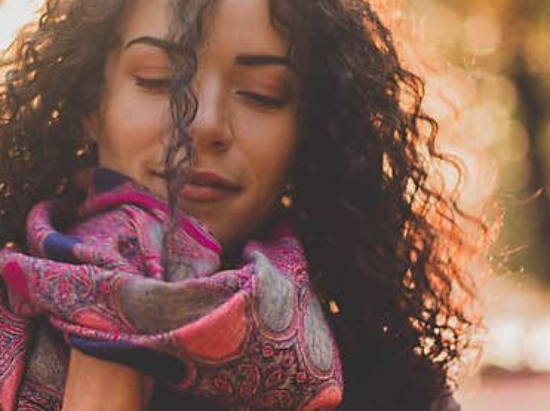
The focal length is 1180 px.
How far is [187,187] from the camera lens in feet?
5.27

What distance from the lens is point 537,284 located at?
24.8 m

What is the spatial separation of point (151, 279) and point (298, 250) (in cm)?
27

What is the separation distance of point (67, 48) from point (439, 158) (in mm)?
642

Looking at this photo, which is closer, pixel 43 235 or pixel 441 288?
pixel 43 235

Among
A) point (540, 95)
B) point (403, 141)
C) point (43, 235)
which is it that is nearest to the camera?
point (43, 235)

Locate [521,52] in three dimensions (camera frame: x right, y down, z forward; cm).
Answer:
(314, -194, 1559)

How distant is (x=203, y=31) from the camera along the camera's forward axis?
160cm

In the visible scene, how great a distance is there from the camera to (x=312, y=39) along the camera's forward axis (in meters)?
1.72

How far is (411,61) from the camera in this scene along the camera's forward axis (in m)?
2.01

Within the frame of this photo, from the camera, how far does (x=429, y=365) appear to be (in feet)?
5.84

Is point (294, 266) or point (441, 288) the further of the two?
point (441, 288)

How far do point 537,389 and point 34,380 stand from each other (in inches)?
1262

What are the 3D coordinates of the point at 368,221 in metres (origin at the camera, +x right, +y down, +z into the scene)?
(0.14, 0.03, 1.80)

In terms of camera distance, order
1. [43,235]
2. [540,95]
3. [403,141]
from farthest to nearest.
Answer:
[540,95] → [403,141] → [43,235]

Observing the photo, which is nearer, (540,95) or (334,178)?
(334,178)

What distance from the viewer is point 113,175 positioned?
1.61m

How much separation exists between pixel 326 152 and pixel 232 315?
0.45m

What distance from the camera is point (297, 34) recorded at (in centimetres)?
168

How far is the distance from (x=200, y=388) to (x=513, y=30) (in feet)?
41.9

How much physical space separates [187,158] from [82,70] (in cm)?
29

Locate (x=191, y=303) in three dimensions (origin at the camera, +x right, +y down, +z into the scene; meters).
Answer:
(-0.10, 0.12, 1.44)

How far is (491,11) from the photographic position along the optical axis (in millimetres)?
12969
